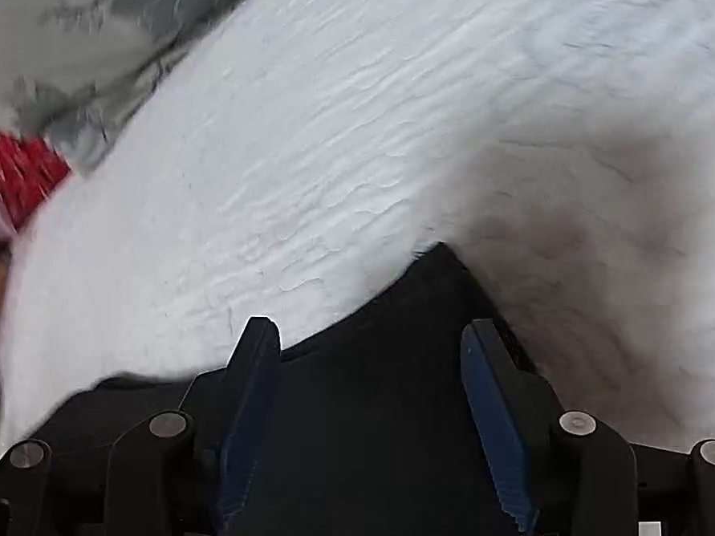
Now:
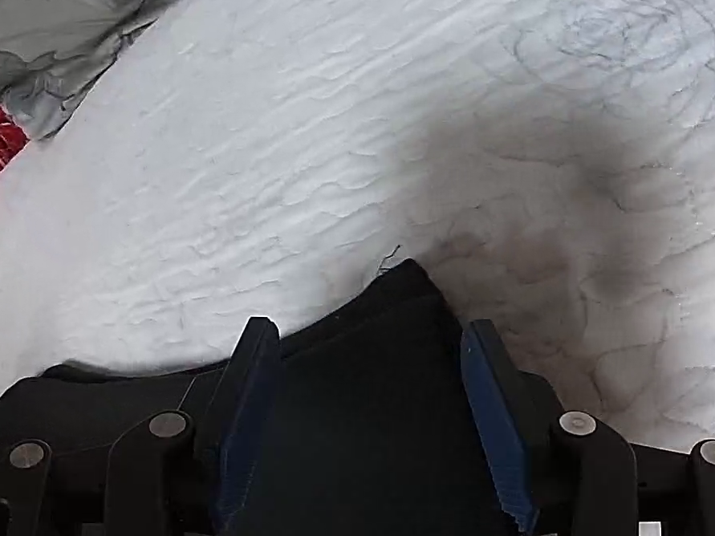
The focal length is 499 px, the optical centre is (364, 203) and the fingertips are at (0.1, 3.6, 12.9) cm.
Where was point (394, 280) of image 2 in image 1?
[424, 266]
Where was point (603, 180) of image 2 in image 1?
[612, 158]
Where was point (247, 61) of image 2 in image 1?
[281, 81]
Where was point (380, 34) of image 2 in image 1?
[404, 45]
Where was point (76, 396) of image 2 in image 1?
[127, 403]
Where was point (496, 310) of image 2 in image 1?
[522, 285]
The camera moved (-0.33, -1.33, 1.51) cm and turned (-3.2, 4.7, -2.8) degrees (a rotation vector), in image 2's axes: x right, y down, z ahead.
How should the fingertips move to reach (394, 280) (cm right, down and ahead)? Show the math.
In image 1: (424, 266)
Lens distortion: small
With the camera's turn undone = (424, 266) rotated by (3.2, -4.7, 2.8) degrees = (380, 239)
Disparity in y = 239 - 280 = -41 px
Pixels from centre = 239 - 203 = 36 px
Depth = (focal length · move down - pixels from centre · move ahead) / disparity = (499 · (-1.33) - 36 · 1.51) / (-41) = (-663.67 - 54.36) / (-41) = -718.03 / (-41) = 17.5 cm
Right of the camera = (x - centre x) · depth / focal length = (394 - 364) · 17.5 / 499 = 1.1 cm
Down from the camera = (y - centre y) · depth / focal length = (280 - 203) · 17.5 / 499 = 2.7 cm
Offset = (right, down, depth) - fingertips = (1.1, 2.7, 17.5) - (0.1, 3.6, 12.9) = (1.0, -0.9, 4.6) cm
If I closed now, would that point be between the fingertips? no
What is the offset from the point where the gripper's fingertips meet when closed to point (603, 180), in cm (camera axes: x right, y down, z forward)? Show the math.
In image 1: (612, 158)
Lens distortion: large, but it mostly cancels out here
With the camera's turn undone = (612, 158) rotated by (3.2, -4.7, 2.8) degrees = (567, 143)
Disparity in y = 143 - 180 = -37 px
Pixels from centre = 143 - 203 = -60 px
Depth = (focal length · move down - pixels from centre · move ahead) / disparity = (499 · (-1.33) - (-60) · 1.51) / (-37) = (-663.67 - (-90.6)) / (-37) = -573.07 / (-37) = 15.5 cm
Right of the camera ≈ 8.1 cm
Down from the camera ≈ -0.7 cm
Offset = (right, down, depth) - fingertips = (8.1, -0.7, 15.5) - (0.1, 3.6, 12.9) = (8.0, -4.3, 2.6) cm
If I closed now, would that point be between the fingertips? no
